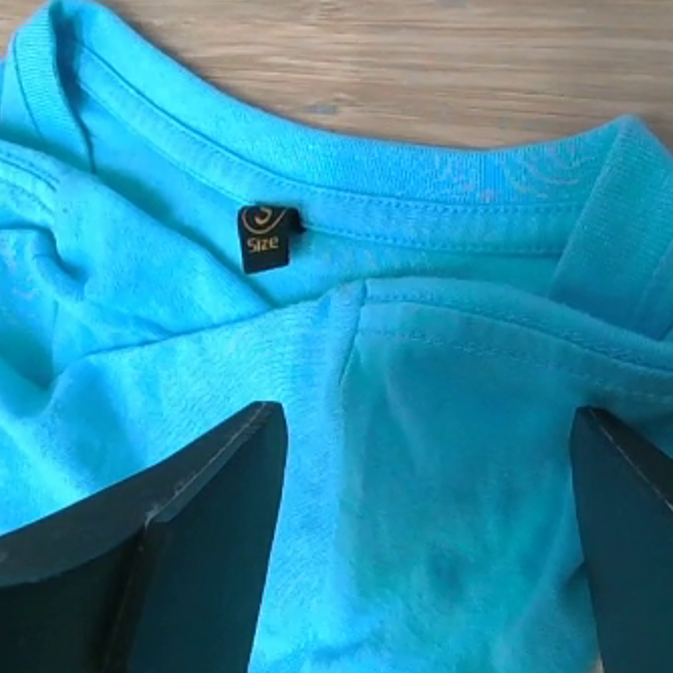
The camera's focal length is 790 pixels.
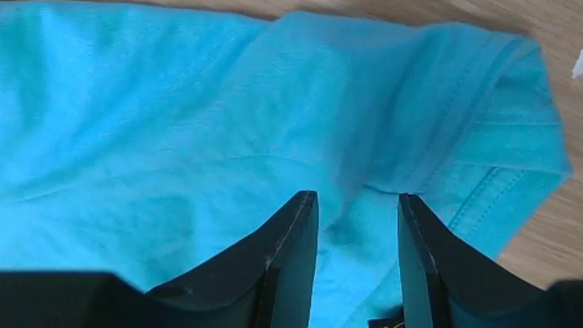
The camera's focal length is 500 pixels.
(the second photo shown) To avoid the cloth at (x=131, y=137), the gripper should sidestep right.
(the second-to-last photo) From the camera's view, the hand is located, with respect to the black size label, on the right.
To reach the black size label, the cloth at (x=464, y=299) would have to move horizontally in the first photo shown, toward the left.
